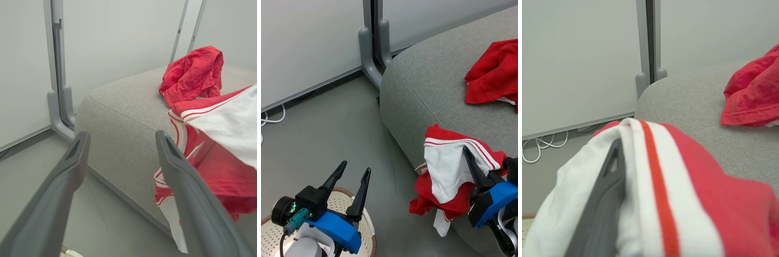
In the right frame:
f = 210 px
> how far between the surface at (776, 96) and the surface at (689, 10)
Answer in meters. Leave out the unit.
0.545
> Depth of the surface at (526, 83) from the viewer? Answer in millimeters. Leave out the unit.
669
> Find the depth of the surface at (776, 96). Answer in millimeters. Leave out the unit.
270
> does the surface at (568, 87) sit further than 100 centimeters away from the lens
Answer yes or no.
no
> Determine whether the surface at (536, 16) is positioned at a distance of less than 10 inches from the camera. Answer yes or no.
no
